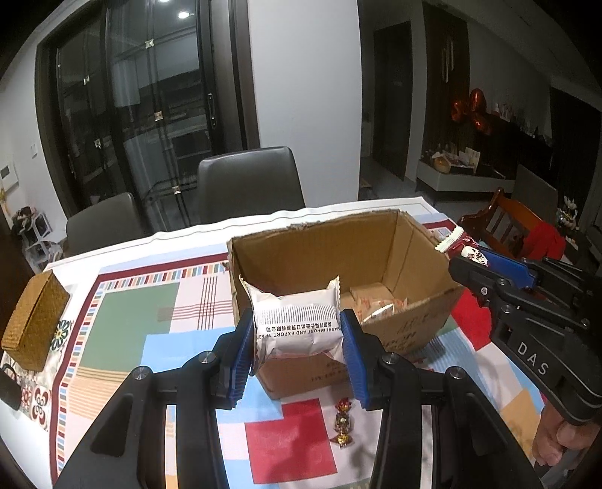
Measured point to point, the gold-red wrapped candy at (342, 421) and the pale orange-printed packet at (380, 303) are 165 millimeters apart.
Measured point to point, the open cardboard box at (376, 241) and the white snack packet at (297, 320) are 244 millimeters apart.
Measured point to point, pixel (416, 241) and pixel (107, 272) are 683 millimeters apart.
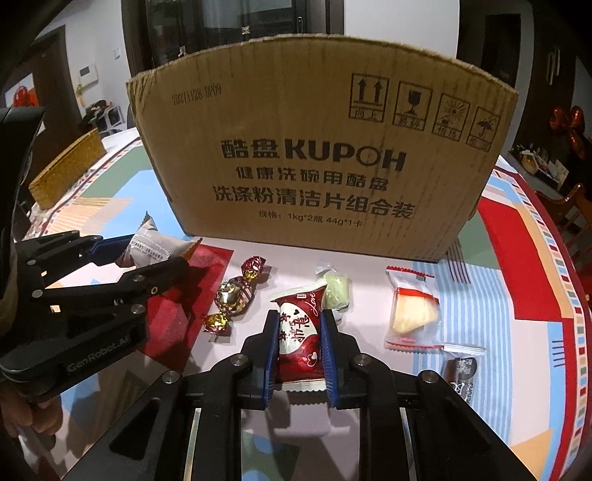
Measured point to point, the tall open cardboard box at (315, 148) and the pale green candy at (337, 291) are 88 millimeters apart.
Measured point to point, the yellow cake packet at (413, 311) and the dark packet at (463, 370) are 54 millimeters apart.
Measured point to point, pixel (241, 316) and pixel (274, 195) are 82 millimeters apart.
